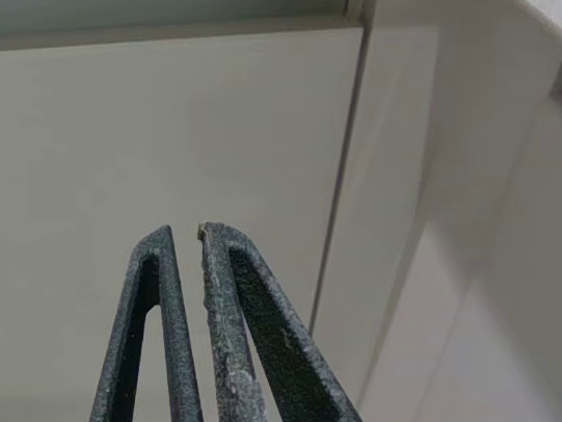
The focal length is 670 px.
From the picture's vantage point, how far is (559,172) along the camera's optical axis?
12.00 inches

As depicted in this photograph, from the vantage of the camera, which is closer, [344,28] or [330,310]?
[344,28]

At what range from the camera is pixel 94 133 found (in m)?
0.338

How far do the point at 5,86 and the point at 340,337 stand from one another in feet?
0.935

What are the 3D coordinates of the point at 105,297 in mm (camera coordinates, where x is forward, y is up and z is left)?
(408, -54, 111)

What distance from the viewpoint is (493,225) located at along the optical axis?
13.85 inches

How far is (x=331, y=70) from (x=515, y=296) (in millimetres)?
141

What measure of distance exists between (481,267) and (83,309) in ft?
0.759

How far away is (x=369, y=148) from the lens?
15.18 inches

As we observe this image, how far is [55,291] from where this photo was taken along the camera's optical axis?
1.299 ft

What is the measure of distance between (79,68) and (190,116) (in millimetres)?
62

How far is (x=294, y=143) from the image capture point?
37.1 cm

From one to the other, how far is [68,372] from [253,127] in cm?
21.9

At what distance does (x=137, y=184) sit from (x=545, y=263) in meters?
0.201

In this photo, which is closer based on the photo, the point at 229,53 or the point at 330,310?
the point at 229,53

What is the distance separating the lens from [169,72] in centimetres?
32.9

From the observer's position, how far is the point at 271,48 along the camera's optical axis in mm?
335

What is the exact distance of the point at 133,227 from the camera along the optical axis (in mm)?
380

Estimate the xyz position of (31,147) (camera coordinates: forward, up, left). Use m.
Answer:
(0.335, 0.034, 0.130)

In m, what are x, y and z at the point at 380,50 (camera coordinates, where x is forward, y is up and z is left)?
(0.350, 0.078, -0.046)
